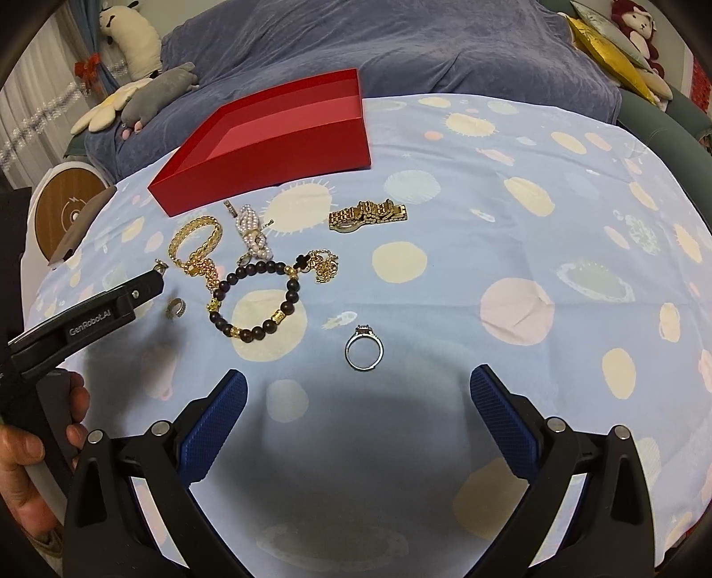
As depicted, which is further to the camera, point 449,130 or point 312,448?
point 449,130

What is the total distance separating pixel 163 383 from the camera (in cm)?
14.5

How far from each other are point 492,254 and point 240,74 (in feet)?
3.950

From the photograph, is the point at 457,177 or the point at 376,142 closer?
the point at 457,177

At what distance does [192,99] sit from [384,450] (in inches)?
46.28

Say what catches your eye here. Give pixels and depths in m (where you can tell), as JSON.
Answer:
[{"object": "gold watch band", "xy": [367, 214]}, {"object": "silver ring", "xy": [364, 348]}, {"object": "pearl bracelet", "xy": [254, 231]}, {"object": "empty red box", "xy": [276, 142], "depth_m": 0.202}, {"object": "dark bead bracelet", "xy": [254, 300]}, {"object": "blue-covered sofa", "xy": [401, 49]}]

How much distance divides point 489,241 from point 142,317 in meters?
0.279

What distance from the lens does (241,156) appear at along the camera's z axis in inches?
8.23

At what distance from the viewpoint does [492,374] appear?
98 mm

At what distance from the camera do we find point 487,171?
207 mm

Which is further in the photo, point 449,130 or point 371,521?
point 449,130

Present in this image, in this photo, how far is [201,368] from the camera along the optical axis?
14.9 cm

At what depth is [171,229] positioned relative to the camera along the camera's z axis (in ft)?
0.795

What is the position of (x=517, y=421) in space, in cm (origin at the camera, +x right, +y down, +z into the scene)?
(5.0, 4.1, 6.8)

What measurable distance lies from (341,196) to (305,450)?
0.184 m

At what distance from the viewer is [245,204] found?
21.2 cm

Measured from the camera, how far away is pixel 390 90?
63.5cm

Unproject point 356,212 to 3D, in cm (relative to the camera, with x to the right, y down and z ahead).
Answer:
(0.0, -5.6, 19.6)
